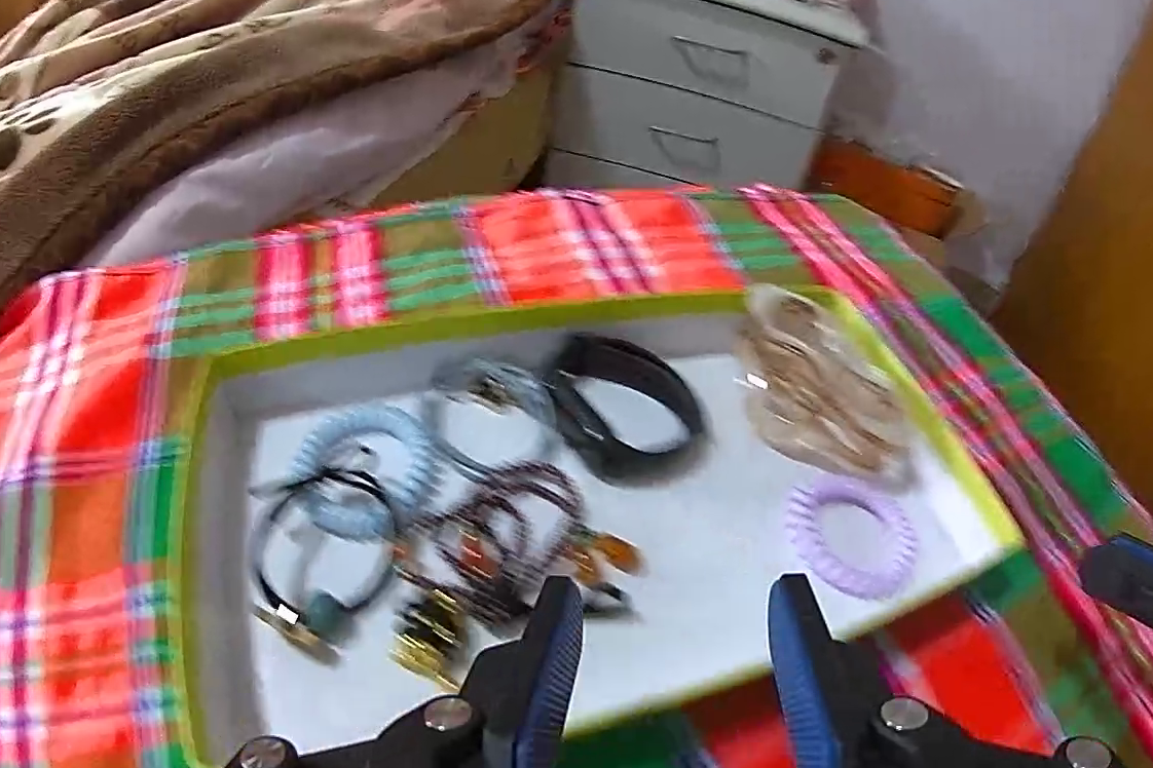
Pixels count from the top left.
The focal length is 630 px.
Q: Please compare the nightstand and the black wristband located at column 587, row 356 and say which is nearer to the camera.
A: the black wristband
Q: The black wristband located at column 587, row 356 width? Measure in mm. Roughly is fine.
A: 67 millimeters
